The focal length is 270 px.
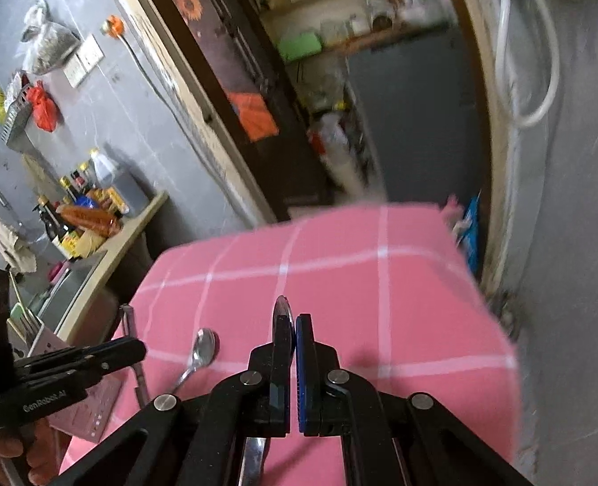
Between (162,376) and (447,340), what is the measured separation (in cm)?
28.9

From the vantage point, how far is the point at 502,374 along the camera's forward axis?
0.131 metres

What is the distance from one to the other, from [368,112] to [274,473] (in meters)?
0.958

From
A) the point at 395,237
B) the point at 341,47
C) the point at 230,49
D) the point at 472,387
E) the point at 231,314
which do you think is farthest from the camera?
the point at 230,49

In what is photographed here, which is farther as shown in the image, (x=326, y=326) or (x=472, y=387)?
(x=326, y=326)

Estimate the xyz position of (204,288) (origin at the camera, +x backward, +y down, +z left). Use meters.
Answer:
(-0.312, 0.054, 0.113)

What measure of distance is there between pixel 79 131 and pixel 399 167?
114.5 centimetres

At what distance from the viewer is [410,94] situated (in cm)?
77.0

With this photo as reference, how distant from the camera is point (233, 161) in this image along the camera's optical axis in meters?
0.684

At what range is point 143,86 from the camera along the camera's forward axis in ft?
1.708

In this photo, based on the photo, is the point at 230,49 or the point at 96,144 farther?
the point at 230,49

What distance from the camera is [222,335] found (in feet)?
0.852

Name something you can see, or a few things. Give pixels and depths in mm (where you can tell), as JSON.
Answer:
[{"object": "peeler", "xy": [128, 320], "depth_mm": 176}, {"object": "pink utensil holder", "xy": [45, 345]}, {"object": "sink counter", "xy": [121, 238], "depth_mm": 636}, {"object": "steel spoon", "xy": [200, 354], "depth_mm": 244}]

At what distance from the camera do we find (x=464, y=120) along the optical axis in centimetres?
78.9

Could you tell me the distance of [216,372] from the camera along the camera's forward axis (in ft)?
0.771

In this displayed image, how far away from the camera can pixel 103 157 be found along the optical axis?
608 millimetres

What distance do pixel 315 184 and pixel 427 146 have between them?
0.769 m

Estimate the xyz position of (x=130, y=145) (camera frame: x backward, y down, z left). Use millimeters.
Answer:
(-646, -290, 484)
